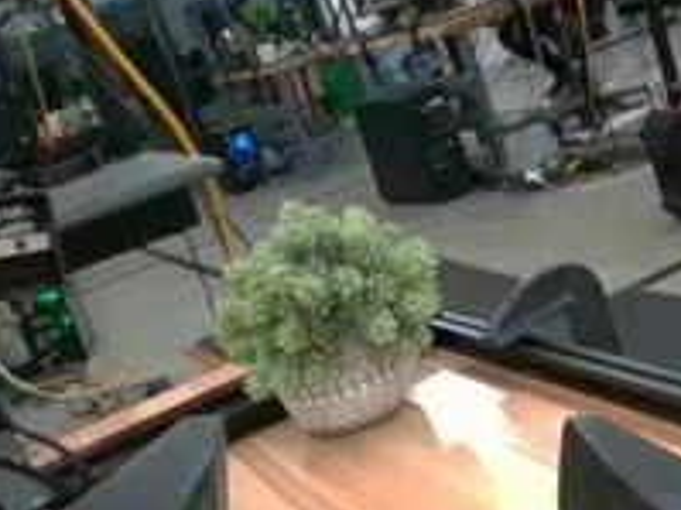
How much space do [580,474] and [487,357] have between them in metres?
0.681

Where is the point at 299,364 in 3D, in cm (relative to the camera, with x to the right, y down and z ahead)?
(-2.5, 6.6, 67.6)

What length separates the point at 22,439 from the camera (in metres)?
0.791

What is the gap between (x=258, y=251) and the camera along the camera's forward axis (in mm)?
722

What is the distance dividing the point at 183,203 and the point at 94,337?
2882mm

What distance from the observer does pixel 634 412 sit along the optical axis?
62.5cm

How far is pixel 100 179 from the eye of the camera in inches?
52.96

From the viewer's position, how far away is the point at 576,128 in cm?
490.1

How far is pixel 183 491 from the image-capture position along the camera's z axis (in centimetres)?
8.6

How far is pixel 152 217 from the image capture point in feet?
3.967

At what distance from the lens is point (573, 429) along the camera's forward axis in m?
0.107

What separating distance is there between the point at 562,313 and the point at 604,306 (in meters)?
0.034

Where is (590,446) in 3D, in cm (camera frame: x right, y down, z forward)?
(2.2, 1.7, 10.0)

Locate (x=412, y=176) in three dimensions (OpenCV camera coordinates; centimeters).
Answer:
(32.0, -35.5, 504.4)

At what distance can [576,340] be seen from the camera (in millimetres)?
754
